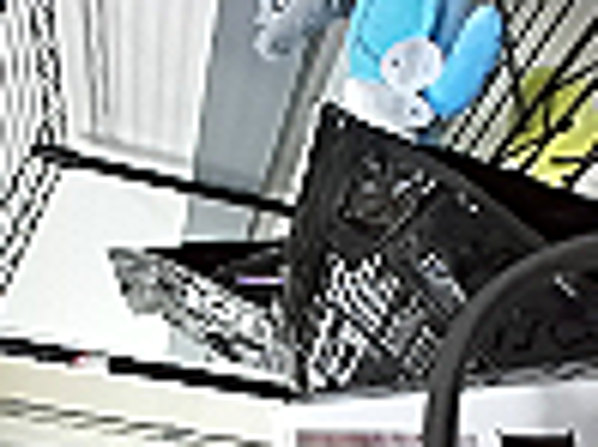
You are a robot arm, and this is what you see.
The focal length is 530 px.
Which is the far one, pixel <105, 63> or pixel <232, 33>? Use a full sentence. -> In this photo, of pixel <105, 63> and pixel <232, 33>, the more distant one is pixel <105, 63>.
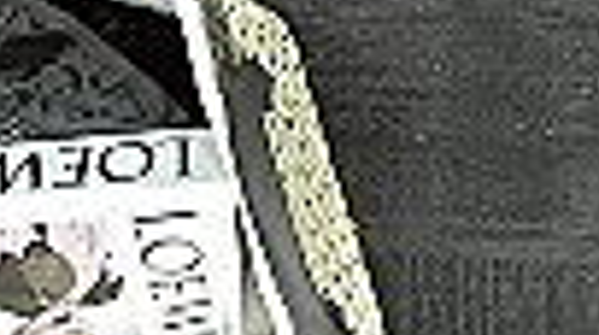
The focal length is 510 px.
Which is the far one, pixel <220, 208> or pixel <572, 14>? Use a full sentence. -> In this photo, of pixel <220, 208> and pixel <572, 14>, the more distant one is pixel <572, 14>.
